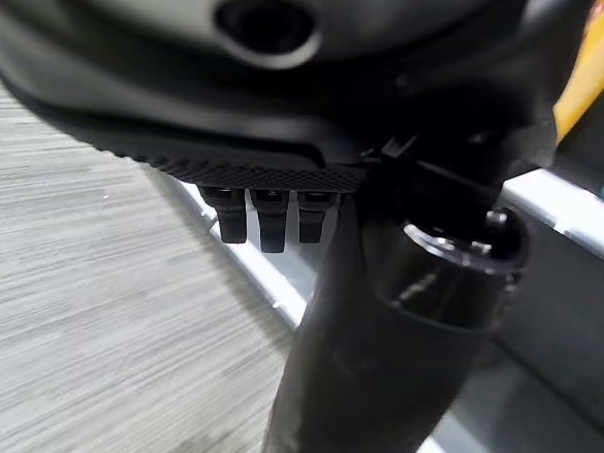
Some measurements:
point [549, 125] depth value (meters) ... 0.069
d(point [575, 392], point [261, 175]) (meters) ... 0.772
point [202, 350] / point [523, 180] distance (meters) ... 0.583
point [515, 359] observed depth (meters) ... 0.612
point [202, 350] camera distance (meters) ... 0.605
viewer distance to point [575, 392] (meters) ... 0.556
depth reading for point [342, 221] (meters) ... 0.072
